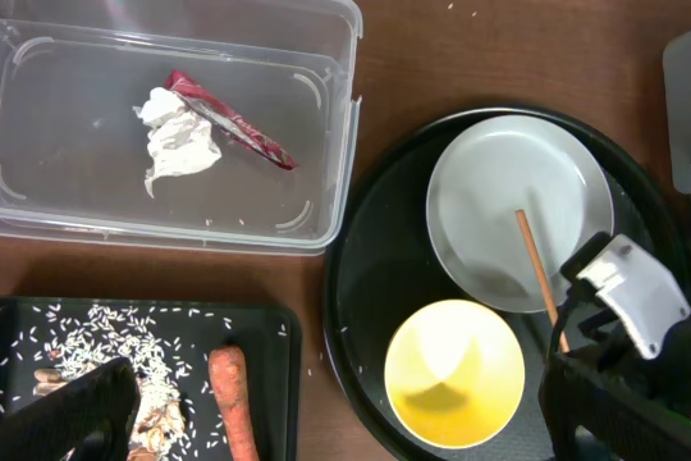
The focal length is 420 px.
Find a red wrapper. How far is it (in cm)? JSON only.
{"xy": [204, 103], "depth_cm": 35.1}
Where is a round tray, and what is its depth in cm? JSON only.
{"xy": [385, 277], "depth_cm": 38.9}
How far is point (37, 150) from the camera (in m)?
0.362
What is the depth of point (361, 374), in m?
0.378
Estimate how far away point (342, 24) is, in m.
0.311
